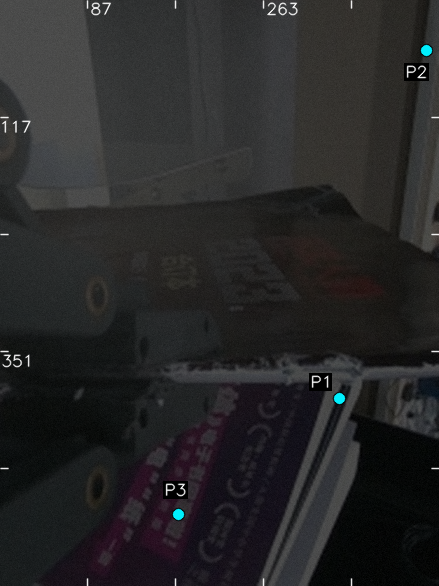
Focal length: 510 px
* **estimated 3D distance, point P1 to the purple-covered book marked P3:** 0.114m
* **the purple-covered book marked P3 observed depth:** 0.261m
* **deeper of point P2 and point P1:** Point P2
